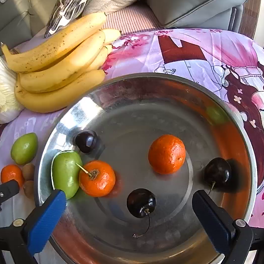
I'm wondering how far the green jujube located at (65,173) is from the steel plate located at (174,89). (in meters) Tell me briefly. Around 0.151 m.
Find the depth of the green jujube located at (65,173). (in meters) Tell me briefly. 0.139 m or so.
Next: the steel plate located at (174,89) or point (9,93), which is closer to the camera? Answer in a sentence. The steel plate located at (174,89) sits closer.
What distance is there between the bananas located at (60,65) and point (33,65)? (in meters) Tell me briefly. About 0.045 m, straight-line.
i need the depth for the bananas located at (60,65)
(in meters) Tell me briefly. Looks like 0.191 m.
Next, the distance between point (192,173) and point (138,223). (in meters) Answer in a sentence. The distance is about 0.075 m.
From where this photo was taken, how far away is point (138,223)? (in meters) Answer in a sentence. The camera is 0.131 m from point (138,223).
